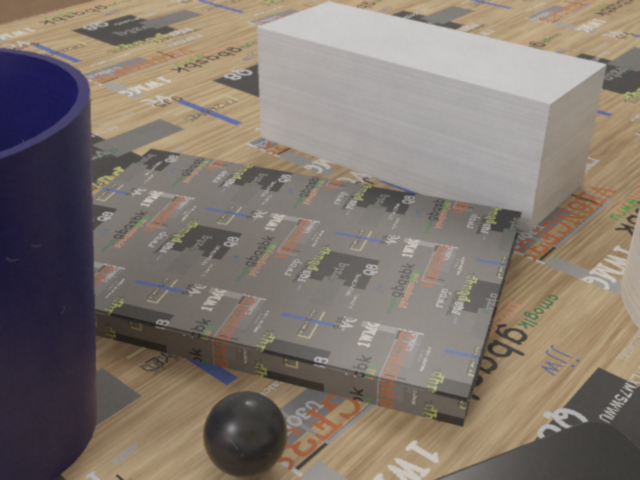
> Say the depth of the block at x=430, y=107. (in inches) Write numbers in words.
fifteen inches
> Estimate the camera's range to the ball at x=245, y=434. (in inches) Write numbers in words.
nine inches
> The ball at x=245, y=434 to the point at x=340, y=379, how far? (in inches) Write numbers in words.
two inches
> Which one is closer up, the point at x=605, y=470 or the point at x=456, y=139?
the point at x=605, y=470
> What's the z-distance of the point at x=340, y=379 from the camera? (in inches) Write numbers in words.
eleven inches
> How far back from the lens is the point at x=364, y=186? (in inches) Write numbers in words.
fifteen inches
> What distance is the point at x=33, y=41 from the camera at? (in inches) Write numbers in words.
twenty-four inches
> Checking: how far is the point at x=18, y=424 from my camera right now? (in inches) Write numbers in words.
nine inches
